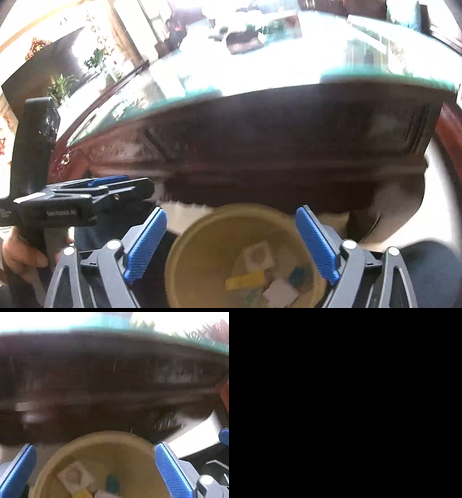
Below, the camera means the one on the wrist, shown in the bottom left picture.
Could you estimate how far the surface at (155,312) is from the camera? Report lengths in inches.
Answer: I'd estimate 6.9in.
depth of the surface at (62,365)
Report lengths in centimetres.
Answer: Looks like 18.5cm.
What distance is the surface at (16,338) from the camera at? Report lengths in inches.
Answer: Somewhere near 4.5in.
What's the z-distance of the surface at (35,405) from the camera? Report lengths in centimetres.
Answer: Roughly 22.9cm from the viewpoint.
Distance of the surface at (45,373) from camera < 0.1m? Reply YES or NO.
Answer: NO
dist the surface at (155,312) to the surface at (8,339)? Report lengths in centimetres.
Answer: They're about 15.8cm apart.
